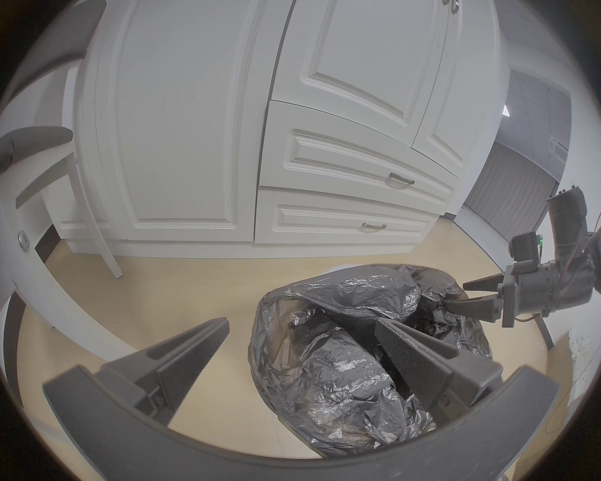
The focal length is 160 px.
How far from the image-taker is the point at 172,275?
0.402 metres

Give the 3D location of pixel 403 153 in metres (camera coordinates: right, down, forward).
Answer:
(0.281, -0.239, 0.363)

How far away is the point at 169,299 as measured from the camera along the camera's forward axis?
13.71 inches

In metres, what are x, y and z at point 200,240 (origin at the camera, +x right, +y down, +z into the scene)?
(-0.284, -0.003, 0.417)

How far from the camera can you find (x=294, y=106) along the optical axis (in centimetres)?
25.4

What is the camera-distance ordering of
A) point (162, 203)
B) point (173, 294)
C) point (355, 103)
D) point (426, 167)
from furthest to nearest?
point (426, 167), point (173, 294), point (162, 203), point (355, 103)

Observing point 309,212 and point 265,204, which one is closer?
point 265,204

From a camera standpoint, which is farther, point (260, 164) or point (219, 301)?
point (219, 301)

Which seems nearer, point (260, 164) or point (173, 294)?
point (260, 164)

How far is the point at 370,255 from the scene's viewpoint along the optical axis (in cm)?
68.1

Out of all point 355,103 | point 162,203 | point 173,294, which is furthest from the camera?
point 173,294

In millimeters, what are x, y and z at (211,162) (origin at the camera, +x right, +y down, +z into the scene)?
(-187, -166, 297)

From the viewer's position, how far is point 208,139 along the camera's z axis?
0.867 ft

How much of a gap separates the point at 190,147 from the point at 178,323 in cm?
40.2

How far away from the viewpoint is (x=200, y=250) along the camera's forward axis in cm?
44.9

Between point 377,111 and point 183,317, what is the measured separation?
2.230 feet

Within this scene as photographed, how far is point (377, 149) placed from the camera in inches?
13.67

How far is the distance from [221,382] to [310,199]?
0.475 meters

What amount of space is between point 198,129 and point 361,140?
0.350 meters

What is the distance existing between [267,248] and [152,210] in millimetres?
348

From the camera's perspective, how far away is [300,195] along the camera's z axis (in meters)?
0.403

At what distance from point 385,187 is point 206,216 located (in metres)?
0.502

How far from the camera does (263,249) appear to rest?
506 millimetres
